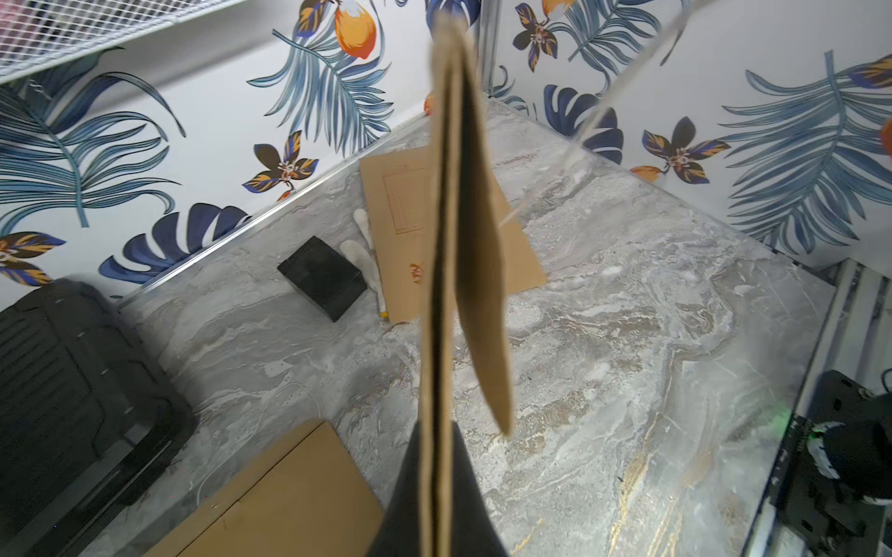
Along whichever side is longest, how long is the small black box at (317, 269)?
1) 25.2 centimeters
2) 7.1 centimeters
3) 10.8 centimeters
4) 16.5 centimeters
3
